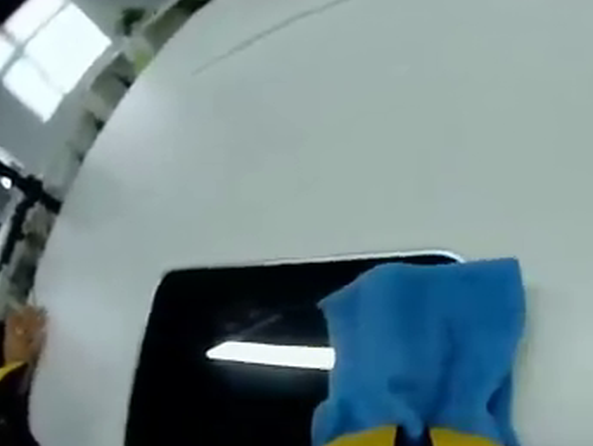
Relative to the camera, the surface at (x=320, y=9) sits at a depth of 411 mm.
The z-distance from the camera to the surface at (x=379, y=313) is 113 mm.
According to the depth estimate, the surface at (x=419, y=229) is 167 mm from the camera.
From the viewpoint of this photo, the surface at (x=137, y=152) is 504 mm away.
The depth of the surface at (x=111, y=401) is 256 mm.
